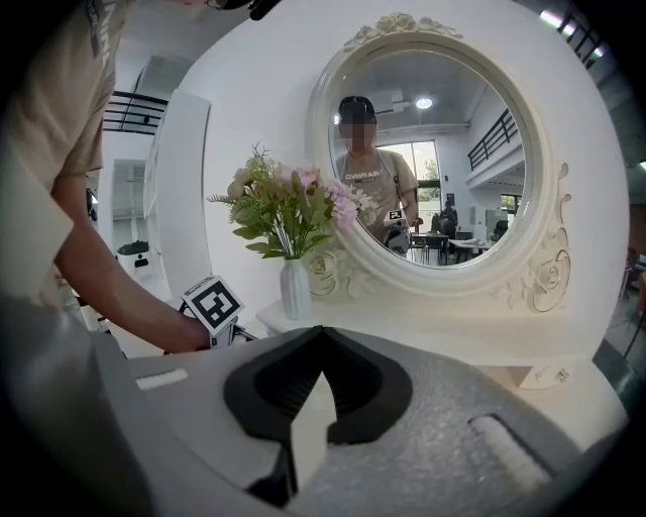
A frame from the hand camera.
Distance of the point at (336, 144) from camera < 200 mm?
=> No
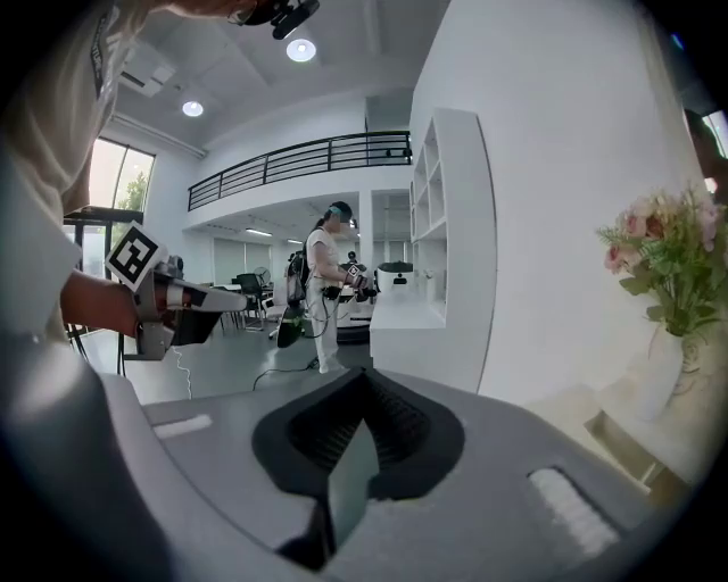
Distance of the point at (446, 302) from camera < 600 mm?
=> No
